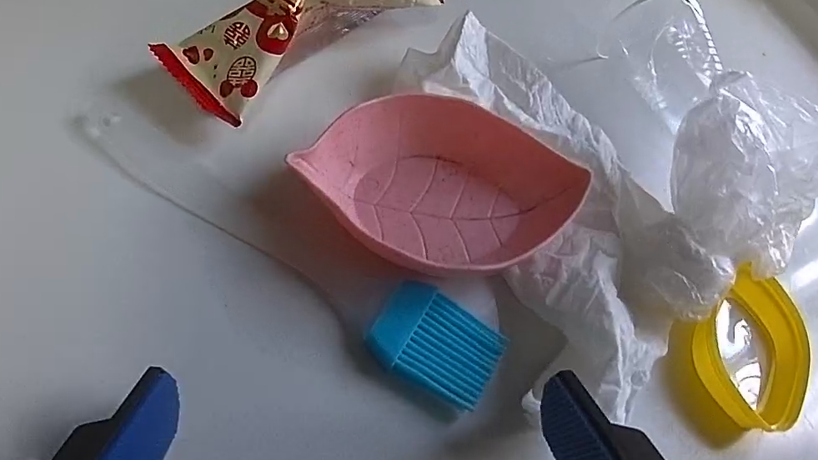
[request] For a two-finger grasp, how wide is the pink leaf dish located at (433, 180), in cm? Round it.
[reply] 8 cm
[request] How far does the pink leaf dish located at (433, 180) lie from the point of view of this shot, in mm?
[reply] 175 mm
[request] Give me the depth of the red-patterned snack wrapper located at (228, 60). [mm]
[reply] 166 mm
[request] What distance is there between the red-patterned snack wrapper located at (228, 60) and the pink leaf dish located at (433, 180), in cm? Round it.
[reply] 8 cm
